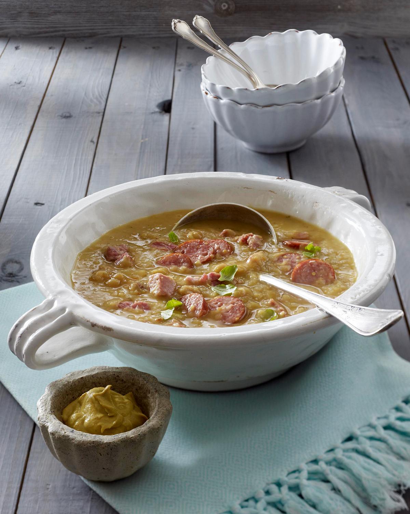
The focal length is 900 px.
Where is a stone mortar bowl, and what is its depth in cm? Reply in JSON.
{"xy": [105, 447], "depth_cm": 61.7}
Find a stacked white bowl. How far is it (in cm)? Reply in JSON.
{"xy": [286, 93], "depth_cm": 99.8}
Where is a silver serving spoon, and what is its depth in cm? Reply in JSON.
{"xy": [324, 303], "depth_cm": 65.2}
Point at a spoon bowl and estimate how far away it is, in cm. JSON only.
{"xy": [228, 214], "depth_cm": 81.1}
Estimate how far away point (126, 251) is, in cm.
76.8
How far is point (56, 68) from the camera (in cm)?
138.1
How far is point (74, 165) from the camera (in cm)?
108.8
